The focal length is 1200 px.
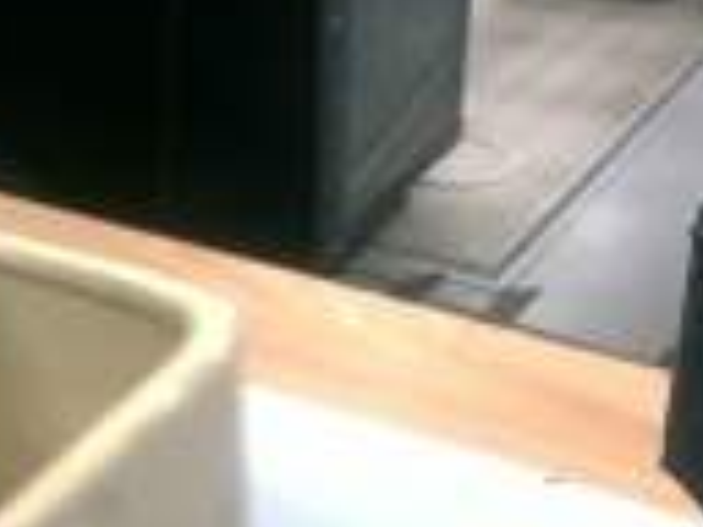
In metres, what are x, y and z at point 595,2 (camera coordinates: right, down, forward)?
(0.626, -0.679, 3.251)

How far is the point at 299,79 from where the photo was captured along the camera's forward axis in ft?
5.080

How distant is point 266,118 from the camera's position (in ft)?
5.169

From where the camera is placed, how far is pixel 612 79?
8.959 ft

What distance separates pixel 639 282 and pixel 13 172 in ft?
3.179

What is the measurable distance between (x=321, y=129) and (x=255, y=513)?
1311mm

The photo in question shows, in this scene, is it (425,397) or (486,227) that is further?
(486,227)

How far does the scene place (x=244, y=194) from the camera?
162.7 cm

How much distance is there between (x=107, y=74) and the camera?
1.477m

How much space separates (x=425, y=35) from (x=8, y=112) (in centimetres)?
72.1

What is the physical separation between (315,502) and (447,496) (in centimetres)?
3.5

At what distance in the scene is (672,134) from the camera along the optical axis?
96.42 inches

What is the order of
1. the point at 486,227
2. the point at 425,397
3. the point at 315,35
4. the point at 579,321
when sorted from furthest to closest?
the point at 486,227
the point at 579,321
the point at 315,35
the point at 425,397

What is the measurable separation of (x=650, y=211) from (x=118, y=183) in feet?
3.293

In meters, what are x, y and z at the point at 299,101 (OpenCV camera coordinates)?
(-0.071, -0.209, 1.565)

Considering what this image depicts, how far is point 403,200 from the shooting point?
82.83 inches

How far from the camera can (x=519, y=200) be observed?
217.4 cm

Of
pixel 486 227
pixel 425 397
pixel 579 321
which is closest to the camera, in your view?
pixel 425 397

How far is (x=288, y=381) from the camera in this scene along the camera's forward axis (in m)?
0.394

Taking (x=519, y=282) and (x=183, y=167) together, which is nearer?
(x=183, y=167)

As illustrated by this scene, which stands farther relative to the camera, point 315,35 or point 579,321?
point 579,321

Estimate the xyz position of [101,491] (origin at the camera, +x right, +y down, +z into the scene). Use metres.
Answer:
(-0.033, 0.030, 0.152)

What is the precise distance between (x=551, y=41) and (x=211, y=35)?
1612 millimetres
